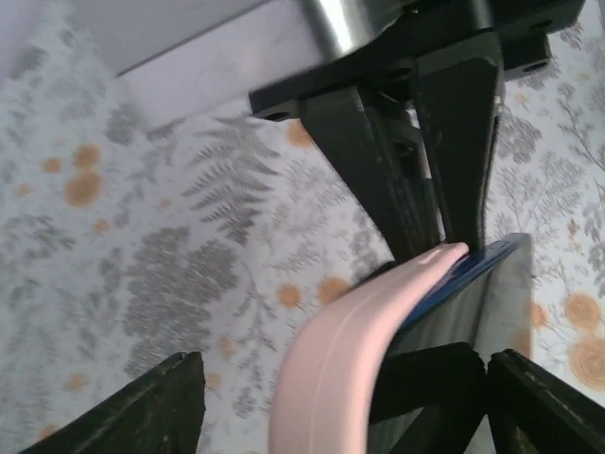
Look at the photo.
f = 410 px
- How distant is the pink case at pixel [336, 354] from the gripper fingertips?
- 0.037m.
